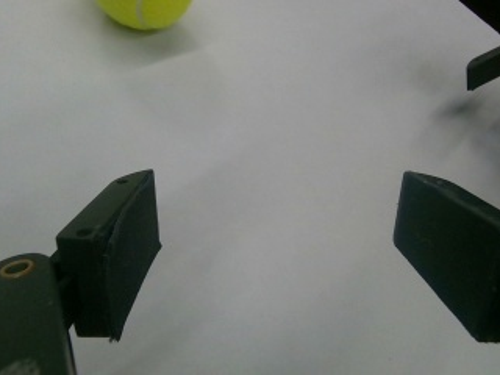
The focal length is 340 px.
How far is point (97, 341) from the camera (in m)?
0.134
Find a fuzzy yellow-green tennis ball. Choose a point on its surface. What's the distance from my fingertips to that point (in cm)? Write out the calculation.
Where the fingertips would meet: pixel (273, 207), depth: about 11.2 cm
Fuzzy yellow-green tennis ball: pixel (144, 16), depth: about 19.4 cm
Forward = object depth - fingertip depth = 19.4 - 11.2 = 8.2 cm
Right of the fingertips: about -6.6 cm
Down from the fingertips: about -10.5 cm
Distance = sqrt(forward^2 + right^2 + down^2) = sqrt(8.2^2 + (-6.6)^2 + (-10.5)^2) = 14.9 cm
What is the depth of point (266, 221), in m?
0.185
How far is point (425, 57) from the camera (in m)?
0.332
